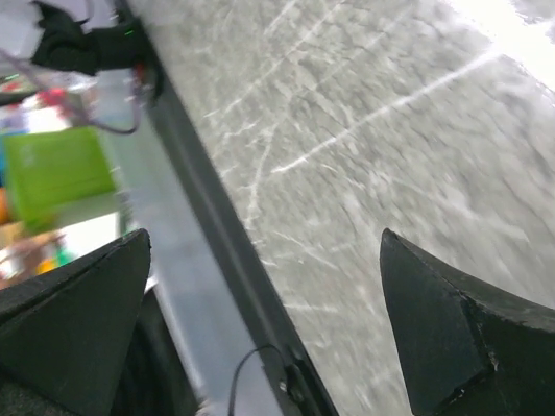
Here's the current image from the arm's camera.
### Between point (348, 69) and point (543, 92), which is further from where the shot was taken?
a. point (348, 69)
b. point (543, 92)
a

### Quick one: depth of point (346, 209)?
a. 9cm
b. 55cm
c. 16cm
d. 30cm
d

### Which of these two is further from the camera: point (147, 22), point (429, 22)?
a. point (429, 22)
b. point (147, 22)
b

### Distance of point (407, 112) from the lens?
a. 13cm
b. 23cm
b

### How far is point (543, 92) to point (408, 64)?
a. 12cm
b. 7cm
b

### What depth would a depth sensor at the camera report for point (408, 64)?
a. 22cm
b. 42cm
a

